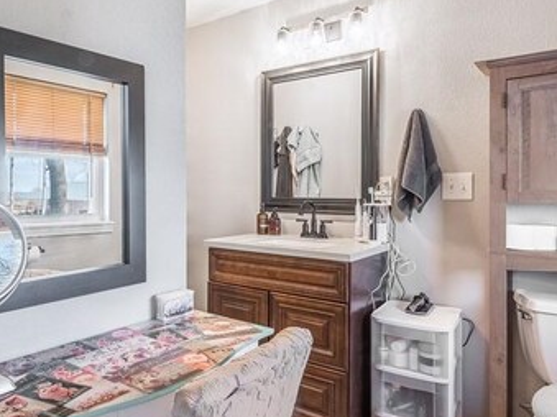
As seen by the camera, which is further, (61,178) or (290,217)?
(290,217)

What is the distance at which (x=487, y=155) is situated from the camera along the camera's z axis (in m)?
2.23

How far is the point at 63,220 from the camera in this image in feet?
3.93

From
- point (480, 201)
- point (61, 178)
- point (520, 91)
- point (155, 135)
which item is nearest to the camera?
point (61, 178)

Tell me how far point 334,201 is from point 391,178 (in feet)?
1.11

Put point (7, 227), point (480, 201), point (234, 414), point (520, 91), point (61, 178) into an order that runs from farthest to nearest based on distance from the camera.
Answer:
1. point (480, 201)
2. point (520, 91)
3. point (61, 178)
4. point (7, 227)
5. point (234, 414)

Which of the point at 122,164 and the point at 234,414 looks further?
the point at 122,164

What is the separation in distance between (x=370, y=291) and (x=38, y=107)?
1.73 metres

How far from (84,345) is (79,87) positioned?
0.79 m

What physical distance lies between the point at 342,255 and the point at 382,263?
47 centimetres

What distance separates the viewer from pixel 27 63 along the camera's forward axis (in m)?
1.07

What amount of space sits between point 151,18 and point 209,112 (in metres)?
1.54

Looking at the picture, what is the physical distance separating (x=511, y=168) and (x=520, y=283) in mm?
599

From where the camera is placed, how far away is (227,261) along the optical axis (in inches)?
90.9

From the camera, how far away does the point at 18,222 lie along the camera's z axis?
990 millimetres

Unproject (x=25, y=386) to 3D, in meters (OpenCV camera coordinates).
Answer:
(-0.60, 0.42, 0.94)

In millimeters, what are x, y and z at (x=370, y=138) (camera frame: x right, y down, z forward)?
(472, -388, 2425)

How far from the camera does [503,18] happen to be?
2179mm

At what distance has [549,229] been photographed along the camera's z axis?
1.97 metres

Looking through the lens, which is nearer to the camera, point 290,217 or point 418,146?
point 418,146

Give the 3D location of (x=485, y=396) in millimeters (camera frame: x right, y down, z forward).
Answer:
(955, 894, 2304)

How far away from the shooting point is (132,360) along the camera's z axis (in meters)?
1.14

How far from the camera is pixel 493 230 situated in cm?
199
